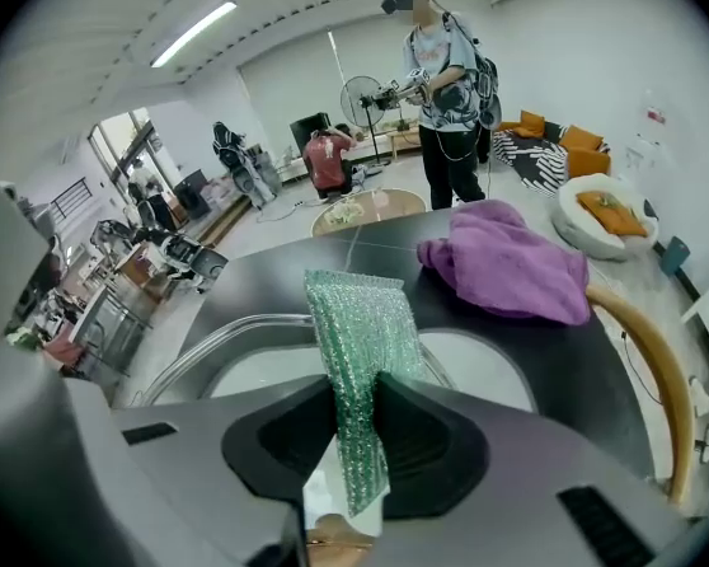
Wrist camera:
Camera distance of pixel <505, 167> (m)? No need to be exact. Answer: 2.0m
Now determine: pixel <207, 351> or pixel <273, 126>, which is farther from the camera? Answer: Pixel <273, 126>
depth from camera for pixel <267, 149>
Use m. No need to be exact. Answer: 3.3m
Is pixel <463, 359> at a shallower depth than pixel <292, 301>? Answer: Yes
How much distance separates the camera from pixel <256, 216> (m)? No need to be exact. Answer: 2.9m
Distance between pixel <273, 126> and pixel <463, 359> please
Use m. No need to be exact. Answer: 4.6m
